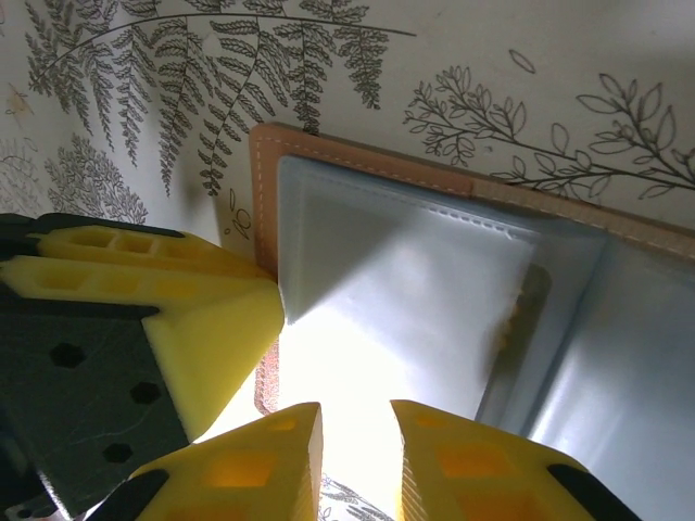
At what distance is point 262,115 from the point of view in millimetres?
110

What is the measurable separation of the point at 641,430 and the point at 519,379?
0.076 feet

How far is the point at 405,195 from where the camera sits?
8.7 centimetres

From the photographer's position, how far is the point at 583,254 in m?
0.075

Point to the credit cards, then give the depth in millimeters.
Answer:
(523, 309), 82 millimeters

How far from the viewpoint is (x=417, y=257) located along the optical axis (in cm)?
9.1

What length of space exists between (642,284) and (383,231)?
0.161ft

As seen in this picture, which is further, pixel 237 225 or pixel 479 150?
pixel 237 225

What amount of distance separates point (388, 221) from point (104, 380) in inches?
2.72

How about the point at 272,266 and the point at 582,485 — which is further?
the point at 272,266

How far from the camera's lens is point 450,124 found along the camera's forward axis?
0.278 feet

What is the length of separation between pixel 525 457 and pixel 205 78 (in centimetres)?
11.6

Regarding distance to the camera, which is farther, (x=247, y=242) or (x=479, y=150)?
(x=247, y=242)

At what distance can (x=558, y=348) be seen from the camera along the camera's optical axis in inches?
3.32

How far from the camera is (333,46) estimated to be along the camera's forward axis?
0.301ft

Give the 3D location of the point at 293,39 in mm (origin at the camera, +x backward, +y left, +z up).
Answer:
(-96, 13, 50)

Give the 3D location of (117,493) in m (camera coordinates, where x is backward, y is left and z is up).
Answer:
(-0.058, 0.032, -0.032)

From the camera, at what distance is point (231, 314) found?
104 mm
